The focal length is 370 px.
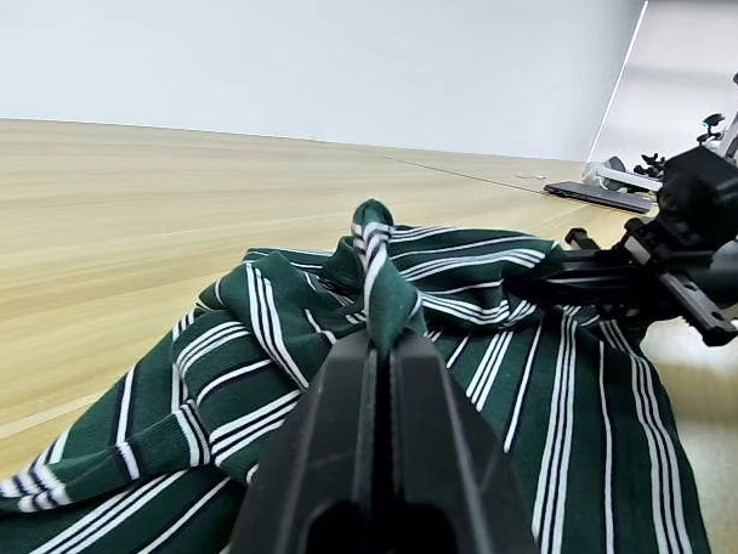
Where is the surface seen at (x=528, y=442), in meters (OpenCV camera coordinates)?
(0.067, 0.070, 0.150)

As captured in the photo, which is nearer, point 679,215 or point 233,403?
point 233,403

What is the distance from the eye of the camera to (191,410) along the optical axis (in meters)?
0.13

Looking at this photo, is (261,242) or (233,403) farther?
(261,242)

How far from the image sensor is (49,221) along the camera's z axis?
275 millimetres

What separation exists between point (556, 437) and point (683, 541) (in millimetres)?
52

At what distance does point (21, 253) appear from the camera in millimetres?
227

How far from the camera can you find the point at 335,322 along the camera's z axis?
0.570ft

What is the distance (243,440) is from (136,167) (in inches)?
17.75

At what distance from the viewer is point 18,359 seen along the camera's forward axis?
5.95 inches

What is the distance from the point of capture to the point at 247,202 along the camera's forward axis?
40.9cm

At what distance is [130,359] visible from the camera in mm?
163

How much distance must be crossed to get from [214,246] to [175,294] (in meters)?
0.08

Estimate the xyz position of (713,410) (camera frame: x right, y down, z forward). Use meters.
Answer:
(0.201, 0.077, 0.205)

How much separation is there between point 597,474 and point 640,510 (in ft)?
0.06

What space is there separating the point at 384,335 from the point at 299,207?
1.212 ft

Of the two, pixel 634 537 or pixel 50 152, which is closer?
pixel 634 537

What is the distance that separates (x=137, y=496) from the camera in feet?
0.35

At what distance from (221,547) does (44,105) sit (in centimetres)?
76.5

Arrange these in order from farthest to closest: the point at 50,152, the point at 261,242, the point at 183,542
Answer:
the point at 50,152
the point at 261,242
the point at 183,542

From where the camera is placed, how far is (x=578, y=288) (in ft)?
0.73

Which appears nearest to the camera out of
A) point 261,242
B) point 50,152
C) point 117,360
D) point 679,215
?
point 117,360

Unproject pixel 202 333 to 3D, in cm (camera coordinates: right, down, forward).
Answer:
(-6.7, 2.3, 14.6)
